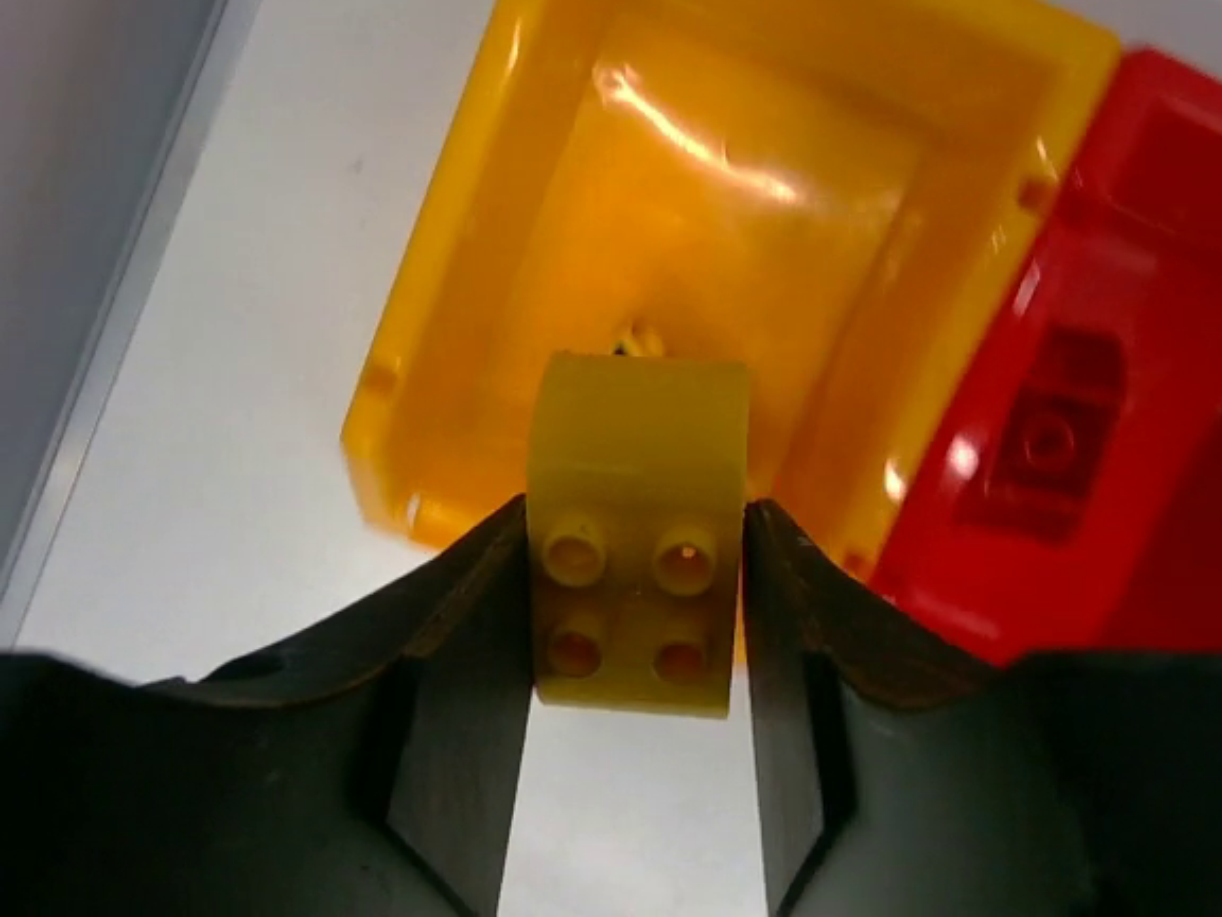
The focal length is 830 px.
Prompt: Of the two, the yellow bin and the yellow brick @ column 637, row 429, which is closest to the camera? Reply in plain English.
Response: The yellow brick is nearer.

Prompt: What is the distance between the camera and the red brick @ column 1051, row 440? Give it in m. Reply in plain English.
Response: Roughly 0.23m from the viewpoint.

Prompt: Determine whether the yellow brick @ column 637, row 429 is wider than 0.065m.
Response: Nope.

Prompt: What size is the yellow brick @ column 637, row 429 along its longest edge? Give it in m. Reply in plain English.
Response: That's around 0.06m.

